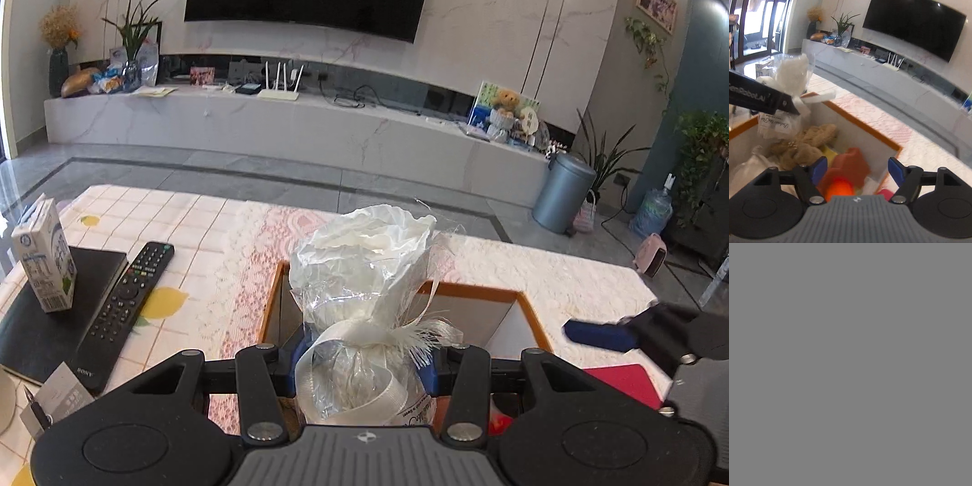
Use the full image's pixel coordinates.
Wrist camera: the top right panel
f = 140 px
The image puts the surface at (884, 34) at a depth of 5.0 ft.
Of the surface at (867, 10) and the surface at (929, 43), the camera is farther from the surface at (867, 10).
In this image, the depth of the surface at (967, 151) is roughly 3.7 ft.
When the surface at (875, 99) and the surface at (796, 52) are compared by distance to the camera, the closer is the surface at (875, 99).
